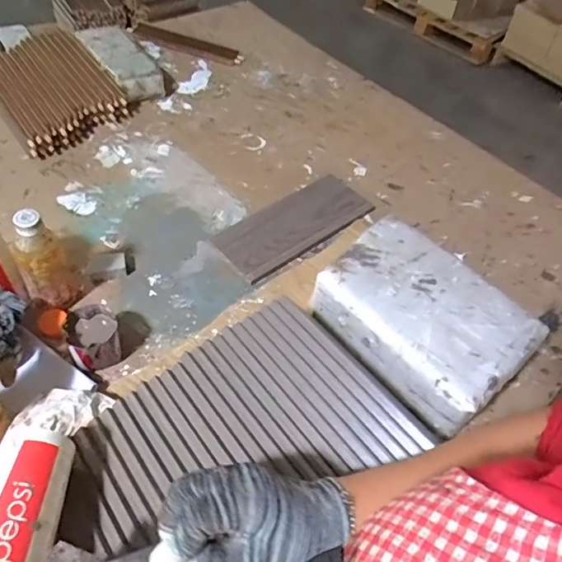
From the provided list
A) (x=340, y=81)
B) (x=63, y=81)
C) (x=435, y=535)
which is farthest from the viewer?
(x=340, y=81)

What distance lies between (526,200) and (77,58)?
98.6cm

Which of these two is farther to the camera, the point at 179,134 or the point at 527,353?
the point at 179,134

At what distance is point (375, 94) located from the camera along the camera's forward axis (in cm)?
118.1

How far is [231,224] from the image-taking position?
2.871ft

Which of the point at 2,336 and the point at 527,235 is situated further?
the point at 527,235

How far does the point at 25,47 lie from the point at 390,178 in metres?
0.835

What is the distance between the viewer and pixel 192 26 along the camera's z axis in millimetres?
1238

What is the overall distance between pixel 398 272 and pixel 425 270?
4.0cm

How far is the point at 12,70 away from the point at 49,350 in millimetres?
664

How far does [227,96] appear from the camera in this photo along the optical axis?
1103mm

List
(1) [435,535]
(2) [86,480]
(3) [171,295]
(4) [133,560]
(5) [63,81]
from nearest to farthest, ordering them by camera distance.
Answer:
(1) [435,535] → (4) [133,560] → (2) [86,480] → (3) [171,295] → (5) [63,81]

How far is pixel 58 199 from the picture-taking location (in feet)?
2.761

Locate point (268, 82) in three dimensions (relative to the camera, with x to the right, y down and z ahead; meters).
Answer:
(-0.032, -0.495, 1.205)

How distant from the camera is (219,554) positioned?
329 millimetres

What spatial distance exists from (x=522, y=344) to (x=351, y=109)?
0.715 metres

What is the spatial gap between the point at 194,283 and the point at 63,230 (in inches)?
9.48

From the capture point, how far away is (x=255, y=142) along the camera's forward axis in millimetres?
1028

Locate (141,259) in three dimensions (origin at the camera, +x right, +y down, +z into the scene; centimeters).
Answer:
(-22.9, -3.6, 79.1)

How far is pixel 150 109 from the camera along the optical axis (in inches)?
41.28

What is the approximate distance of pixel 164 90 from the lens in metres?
1.068

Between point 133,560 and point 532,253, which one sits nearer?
point 133,560

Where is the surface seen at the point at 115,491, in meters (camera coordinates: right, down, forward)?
(-0.156, 0.198, 0.454)
